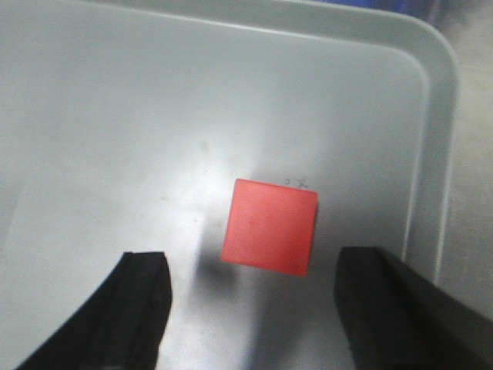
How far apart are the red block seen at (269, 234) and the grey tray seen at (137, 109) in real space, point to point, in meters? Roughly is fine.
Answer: 0.11 meters
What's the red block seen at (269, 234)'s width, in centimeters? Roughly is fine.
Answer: 3 centimeters
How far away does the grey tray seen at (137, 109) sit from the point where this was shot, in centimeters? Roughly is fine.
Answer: 21 centimeters
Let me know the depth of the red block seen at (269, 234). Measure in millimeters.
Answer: 151 millimeters
